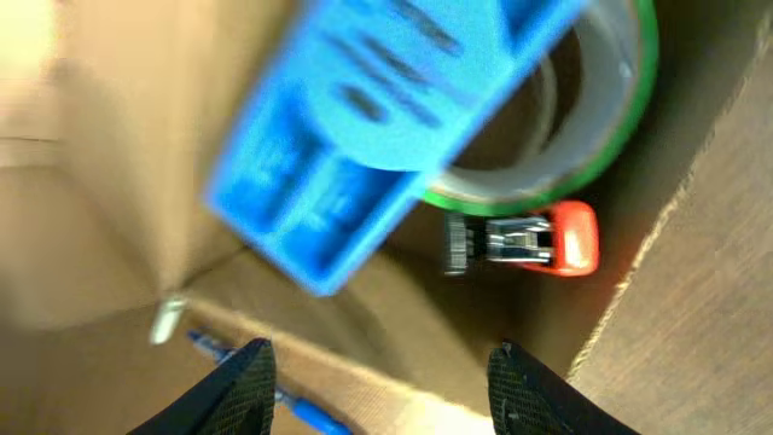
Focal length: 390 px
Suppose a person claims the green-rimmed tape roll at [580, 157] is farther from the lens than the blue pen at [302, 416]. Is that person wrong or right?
wrong

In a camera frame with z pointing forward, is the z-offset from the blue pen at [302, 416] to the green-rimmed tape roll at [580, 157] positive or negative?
negative

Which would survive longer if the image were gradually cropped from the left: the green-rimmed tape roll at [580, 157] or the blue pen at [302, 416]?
the green-rimmed tape roll

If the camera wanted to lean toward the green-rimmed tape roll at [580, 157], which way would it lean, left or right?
right

